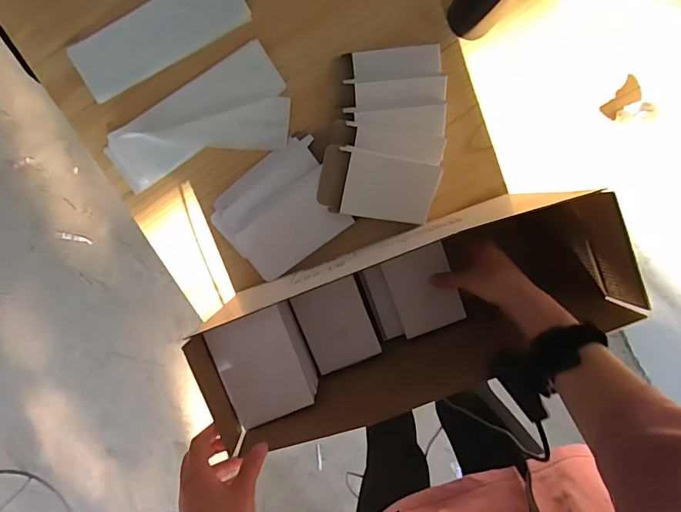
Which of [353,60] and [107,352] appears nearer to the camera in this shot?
[353,60]

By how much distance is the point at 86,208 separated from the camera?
3.847 ft

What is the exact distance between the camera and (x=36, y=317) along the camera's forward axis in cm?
117.5

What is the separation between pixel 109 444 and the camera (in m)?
1.24

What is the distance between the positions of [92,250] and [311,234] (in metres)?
0.84

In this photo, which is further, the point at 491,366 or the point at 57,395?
the point at 57,395

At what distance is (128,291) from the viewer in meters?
1.22

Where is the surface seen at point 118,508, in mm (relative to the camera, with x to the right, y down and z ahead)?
(-665, 755, 1296)

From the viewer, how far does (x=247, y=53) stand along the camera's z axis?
628 mm

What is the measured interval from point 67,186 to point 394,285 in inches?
40.60

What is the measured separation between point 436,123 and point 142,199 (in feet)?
1.45

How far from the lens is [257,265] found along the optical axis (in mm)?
636

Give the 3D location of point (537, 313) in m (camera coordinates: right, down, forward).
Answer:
(0.177, 0.052, 0.390)

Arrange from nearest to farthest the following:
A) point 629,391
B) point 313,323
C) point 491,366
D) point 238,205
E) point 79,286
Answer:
point 629,391, point 491,366, point 313,323, point 238,205, point 79,286

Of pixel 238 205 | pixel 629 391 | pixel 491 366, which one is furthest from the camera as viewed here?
pixel 238 205

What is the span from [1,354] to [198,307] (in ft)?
3.02

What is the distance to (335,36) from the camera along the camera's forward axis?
62.9 centimetres

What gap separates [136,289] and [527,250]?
3.369 ft

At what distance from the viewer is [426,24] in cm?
63.7

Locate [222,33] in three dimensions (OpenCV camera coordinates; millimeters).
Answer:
(-172, -323, 629)

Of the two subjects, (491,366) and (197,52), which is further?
(197,52)

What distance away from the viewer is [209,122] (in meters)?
0.64

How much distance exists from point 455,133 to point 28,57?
63.2 cm
